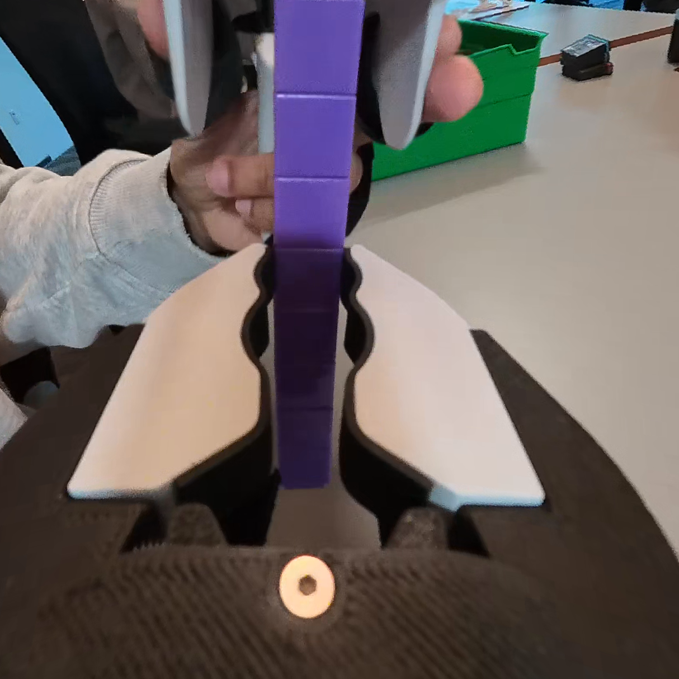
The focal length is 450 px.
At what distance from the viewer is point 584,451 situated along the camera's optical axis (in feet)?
0.25

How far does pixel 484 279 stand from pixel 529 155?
0.21 meters

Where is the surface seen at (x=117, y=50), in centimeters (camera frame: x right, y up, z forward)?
(-44.9, 58.8, 80.5)

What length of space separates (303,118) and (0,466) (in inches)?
3.48

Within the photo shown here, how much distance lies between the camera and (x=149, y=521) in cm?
6.5

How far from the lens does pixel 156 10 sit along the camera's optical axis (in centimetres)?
12.5

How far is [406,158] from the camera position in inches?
17.71

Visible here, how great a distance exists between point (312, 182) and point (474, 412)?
0.217 ft

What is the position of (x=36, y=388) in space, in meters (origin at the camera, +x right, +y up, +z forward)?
(-0.280, -0.041, 0.408)

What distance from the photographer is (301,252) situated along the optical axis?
12.1cm

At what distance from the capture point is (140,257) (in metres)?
0.26

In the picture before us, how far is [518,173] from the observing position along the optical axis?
0.42 metres

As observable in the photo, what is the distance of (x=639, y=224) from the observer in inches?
12.92

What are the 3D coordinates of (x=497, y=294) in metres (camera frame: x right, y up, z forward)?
(0.103, 0.033, 0.303)

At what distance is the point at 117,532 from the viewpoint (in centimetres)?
6.1

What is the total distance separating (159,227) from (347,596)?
23.4 cm
